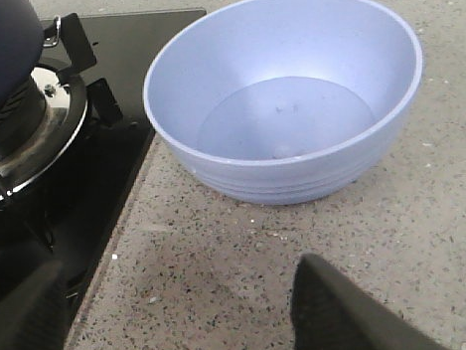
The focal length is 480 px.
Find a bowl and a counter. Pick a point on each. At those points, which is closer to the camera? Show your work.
Bowl: at (284, 97), depth ≈ 33.0 cm
Counter: at (259, 261), depth ≈ 26.8 cm
Comparison: 26.8 < 33.0
Closer: counter
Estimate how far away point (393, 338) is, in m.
0.078
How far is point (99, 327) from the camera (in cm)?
26.6
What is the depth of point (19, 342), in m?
0.083
